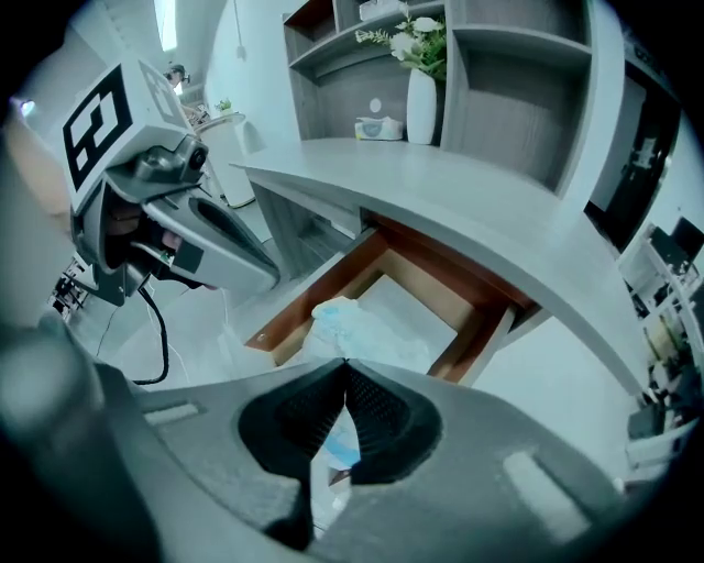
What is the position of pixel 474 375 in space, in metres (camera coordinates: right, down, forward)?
(0.102, 0.078, 0.106)

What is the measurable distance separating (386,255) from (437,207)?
15.4cm

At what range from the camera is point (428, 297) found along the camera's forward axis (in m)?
0.202

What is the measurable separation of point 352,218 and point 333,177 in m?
0.067

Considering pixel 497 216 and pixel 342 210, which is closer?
pixel 497 216

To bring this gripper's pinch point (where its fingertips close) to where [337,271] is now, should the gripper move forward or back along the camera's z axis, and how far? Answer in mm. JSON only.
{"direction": "forward", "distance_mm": 98}

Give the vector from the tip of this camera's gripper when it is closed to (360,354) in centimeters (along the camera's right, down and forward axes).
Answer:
(1.5, 0.3, 1.4)

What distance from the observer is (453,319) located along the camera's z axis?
0.180 m

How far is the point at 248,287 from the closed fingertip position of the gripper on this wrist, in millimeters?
82

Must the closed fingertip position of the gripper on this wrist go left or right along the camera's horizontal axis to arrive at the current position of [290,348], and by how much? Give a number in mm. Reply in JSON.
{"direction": "left", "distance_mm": 74}

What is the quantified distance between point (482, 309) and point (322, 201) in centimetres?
26.3

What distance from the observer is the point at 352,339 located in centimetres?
12.3

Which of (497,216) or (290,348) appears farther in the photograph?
(290,348)

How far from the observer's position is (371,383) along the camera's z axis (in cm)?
8.0

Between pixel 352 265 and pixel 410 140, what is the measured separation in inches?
15.92

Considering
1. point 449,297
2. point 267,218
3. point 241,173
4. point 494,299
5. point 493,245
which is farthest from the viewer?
point 241,173

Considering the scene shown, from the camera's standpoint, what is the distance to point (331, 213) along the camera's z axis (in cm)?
24.2

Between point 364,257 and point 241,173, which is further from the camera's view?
point 241,173

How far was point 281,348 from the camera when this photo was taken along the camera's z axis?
0.217m

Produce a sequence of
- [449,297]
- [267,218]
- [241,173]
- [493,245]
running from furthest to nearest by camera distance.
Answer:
[241,173] → [267,218] → [449,297] → [493,245]

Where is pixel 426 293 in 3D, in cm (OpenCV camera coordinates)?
(10.1, 1.6, 20.6)

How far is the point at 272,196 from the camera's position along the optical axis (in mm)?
644

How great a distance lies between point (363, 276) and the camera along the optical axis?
0.789 feet

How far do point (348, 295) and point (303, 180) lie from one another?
0.155 meters

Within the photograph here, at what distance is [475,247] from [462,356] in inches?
5.52

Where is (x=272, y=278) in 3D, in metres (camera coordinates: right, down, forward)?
(-0.058, -0.001, 0.119)

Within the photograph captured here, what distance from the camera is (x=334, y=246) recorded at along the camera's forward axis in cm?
76.3
